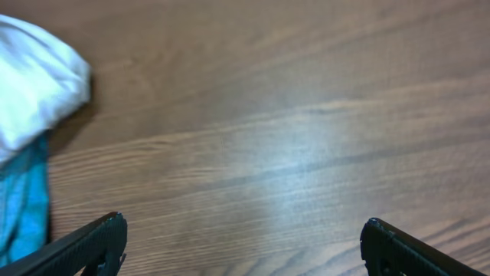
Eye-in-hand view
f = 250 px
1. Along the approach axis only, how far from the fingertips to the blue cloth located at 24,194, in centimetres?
15.3
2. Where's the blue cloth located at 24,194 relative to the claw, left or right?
left
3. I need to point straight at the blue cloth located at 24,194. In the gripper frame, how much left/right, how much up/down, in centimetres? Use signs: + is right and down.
[-25.2, 10.9]
